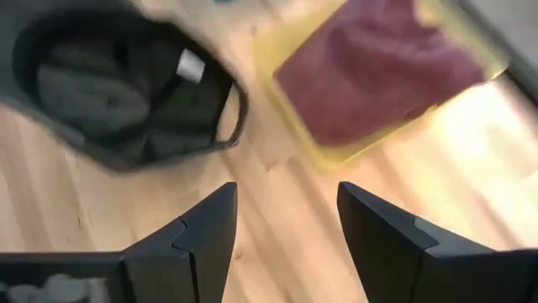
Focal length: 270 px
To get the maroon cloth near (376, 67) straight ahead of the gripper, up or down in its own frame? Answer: It's up.
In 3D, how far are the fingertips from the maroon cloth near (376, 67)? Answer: The gap is 9.6in.
